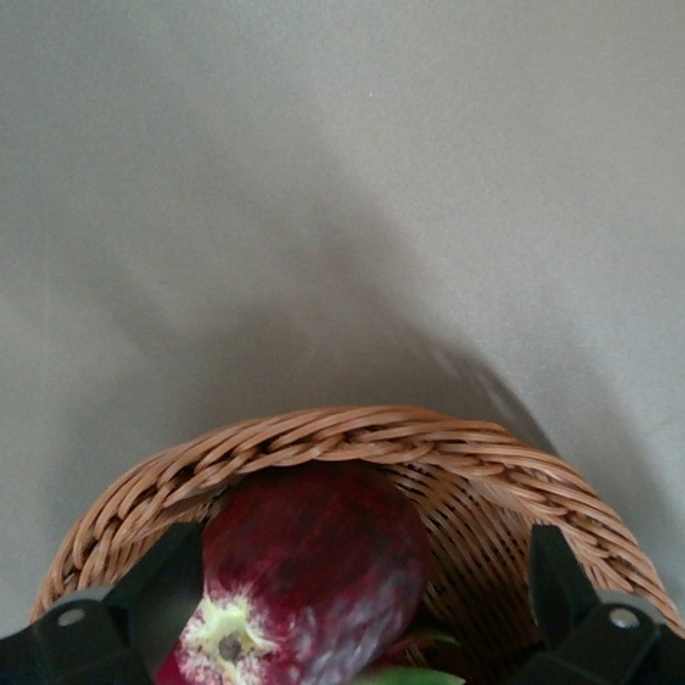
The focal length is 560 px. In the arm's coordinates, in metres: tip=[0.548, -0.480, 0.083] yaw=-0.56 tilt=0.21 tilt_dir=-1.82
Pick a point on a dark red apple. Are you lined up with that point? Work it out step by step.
Dark red apple: at (315, 563)
Spot straight below the gripper: (365, 509)
Error right in the picture ≈ -0.017 m
Error up in the picture ≈ -0.008 m
Picture right, in the arm's axes = (cos(yaw), sin(yaw)) = (cos(-0.56), sin(-0.56)) = (0.847, -0.531)
Picture up, in the arm's axes = (-sin(yaw), cos(yaw)) = (0.531, 0.847)
Move = error right · picture right + error up · picture up = -0.017 · (0.847, -0.531) + (-0.008) · (0.531, 0.847) = (-0.019, 0.002) m
New position = tip + move = (0.548, -0.480) + (-0.019, 0.002) = (0.529, -0.478) m
Length of the move = √((-0.019)² + 0.002²) = 0.019 m
Lined up (within 0.02 m)? 0.019 < 0.02, so yes
